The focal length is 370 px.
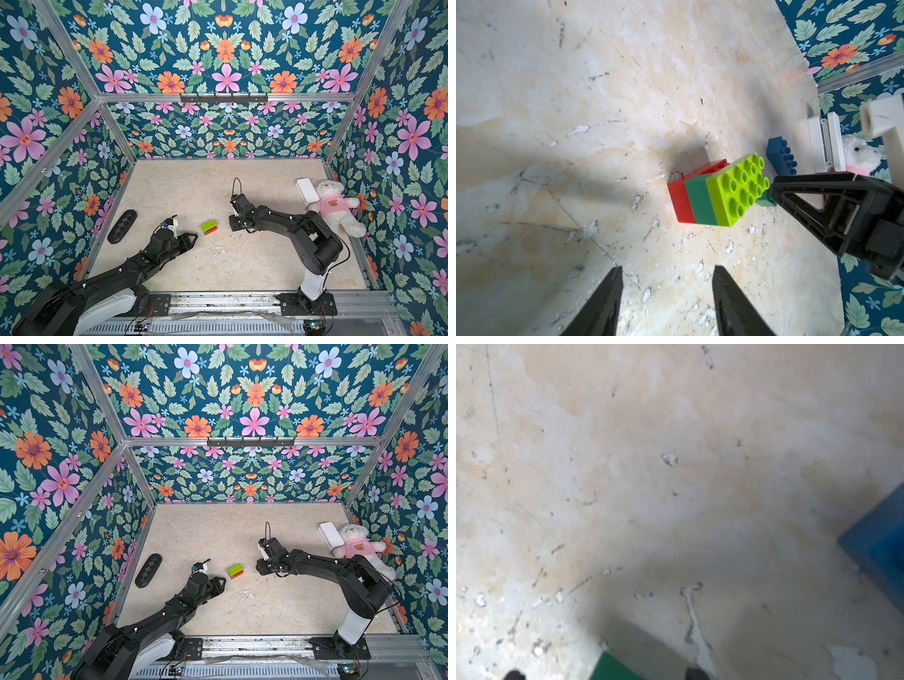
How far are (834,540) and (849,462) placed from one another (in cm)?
2.1

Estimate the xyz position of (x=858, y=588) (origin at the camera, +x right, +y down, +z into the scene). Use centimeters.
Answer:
(4.6, 1.9, 11.8)

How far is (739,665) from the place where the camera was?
11.9cm

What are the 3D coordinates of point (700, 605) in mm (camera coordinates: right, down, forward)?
(5, 26, 118)

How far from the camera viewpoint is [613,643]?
0.389 feet

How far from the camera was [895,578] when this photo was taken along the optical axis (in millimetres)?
100

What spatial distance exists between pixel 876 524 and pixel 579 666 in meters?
0.091

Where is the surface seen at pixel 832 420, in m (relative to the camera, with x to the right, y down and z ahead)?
(0.041, -0.025, 0.116)

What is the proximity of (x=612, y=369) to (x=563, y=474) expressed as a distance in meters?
0.035

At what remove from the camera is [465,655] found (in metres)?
0.119

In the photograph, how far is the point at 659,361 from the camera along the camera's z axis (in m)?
0.114

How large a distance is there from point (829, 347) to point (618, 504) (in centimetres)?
7.3

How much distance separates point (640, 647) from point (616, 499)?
0.043 meters

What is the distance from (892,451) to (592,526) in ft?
0.281

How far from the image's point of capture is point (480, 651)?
0.119 metres

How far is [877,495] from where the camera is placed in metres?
0.117

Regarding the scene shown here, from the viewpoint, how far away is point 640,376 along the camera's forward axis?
0.375 feet

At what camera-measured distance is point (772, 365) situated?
0.115 meters
